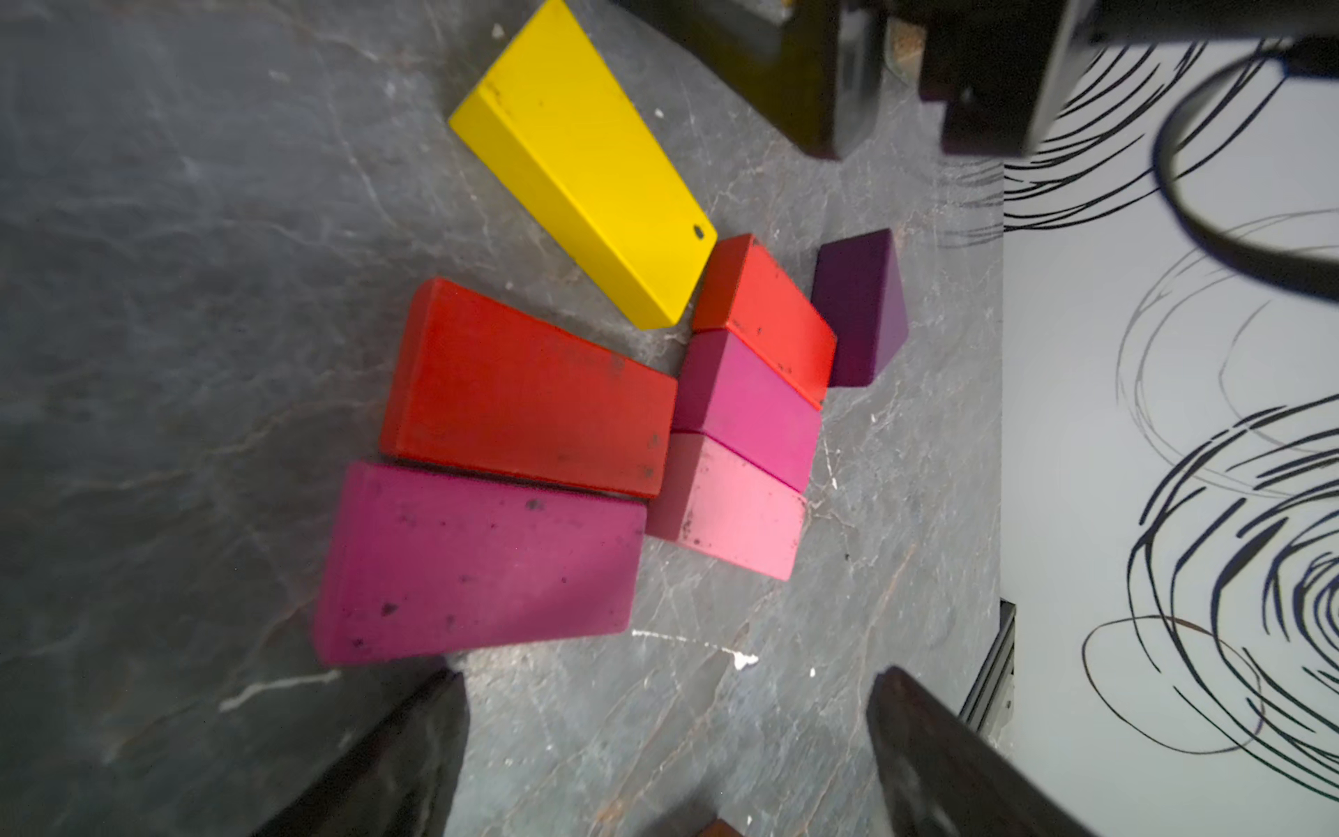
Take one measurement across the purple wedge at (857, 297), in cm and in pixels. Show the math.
Actual size ≈ 5.7 cm
Edges: (846, 238), (873, 381)
Size in pixels = √((873 − 846)² + (381 − 238)²) = 146 px
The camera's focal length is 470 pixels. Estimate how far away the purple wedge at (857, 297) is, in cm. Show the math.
Depth = focal length × actual size ÷ size in pixels = 470 × 5.7 ÷ 146 = 18.3 cm
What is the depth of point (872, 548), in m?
0.245
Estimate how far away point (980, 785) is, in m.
0.063
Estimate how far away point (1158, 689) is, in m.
0.442
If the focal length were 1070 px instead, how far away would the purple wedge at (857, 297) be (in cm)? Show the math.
Depth = focal length × actual size ÷ size in pixels = 1070 × 5.7 ÷ 146 = 41.8 cm
